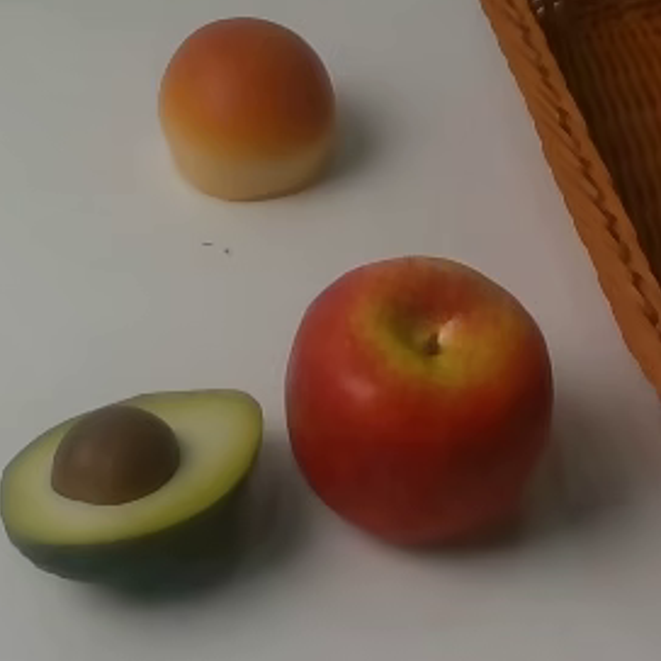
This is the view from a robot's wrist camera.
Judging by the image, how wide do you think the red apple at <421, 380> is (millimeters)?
Somewhere near 79 mm.
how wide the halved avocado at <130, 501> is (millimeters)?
My estimate is 73 mm.
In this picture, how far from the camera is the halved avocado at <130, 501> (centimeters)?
Maybe 43.4 cm.
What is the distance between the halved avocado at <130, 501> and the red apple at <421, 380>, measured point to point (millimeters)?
Estimated: 92 mm.
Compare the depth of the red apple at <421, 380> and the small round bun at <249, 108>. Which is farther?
I think the small round bun.
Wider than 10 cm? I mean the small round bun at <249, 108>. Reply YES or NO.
NO
